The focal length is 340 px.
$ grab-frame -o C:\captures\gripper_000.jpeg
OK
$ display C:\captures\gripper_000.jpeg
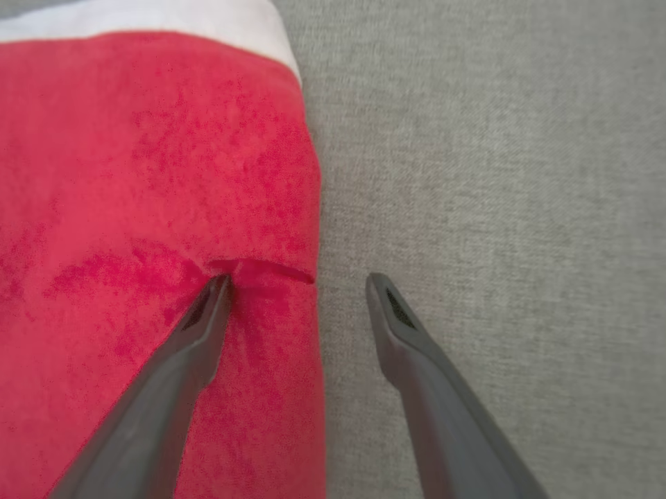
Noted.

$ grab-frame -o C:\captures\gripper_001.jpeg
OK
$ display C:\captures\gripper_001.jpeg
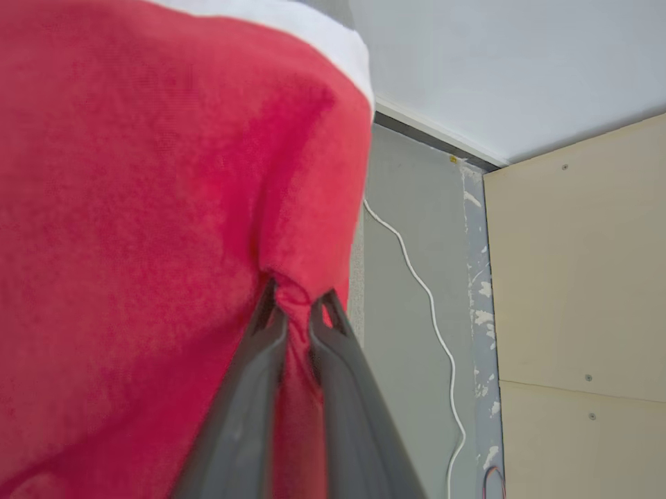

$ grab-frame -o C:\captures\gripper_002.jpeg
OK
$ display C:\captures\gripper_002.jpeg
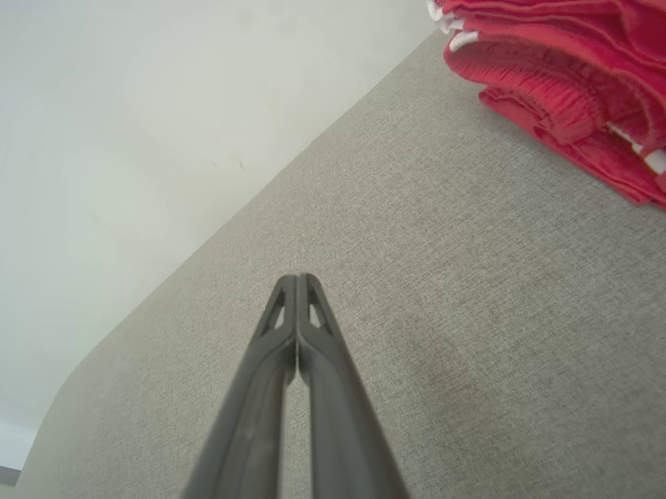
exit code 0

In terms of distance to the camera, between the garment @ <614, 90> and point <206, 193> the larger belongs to point <206, 193>.
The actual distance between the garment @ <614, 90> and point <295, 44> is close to 495 mm.
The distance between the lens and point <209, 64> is 527 mm.
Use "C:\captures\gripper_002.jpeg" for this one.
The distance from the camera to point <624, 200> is 156 mm.
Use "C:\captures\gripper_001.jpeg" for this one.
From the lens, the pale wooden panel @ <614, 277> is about 665 mm away.
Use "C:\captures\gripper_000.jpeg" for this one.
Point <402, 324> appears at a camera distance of 89 mm.
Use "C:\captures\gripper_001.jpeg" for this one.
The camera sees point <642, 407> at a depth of 597 mm.
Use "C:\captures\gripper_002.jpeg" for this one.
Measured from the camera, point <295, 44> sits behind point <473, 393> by 384 mm.
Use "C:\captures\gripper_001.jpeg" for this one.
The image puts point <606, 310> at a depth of 666 mm.
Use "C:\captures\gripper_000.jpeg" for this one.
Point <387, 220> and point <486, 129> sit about 45 mm from each other.
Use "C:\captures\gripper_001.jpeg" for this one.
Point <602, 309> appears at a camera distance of 671 mm.
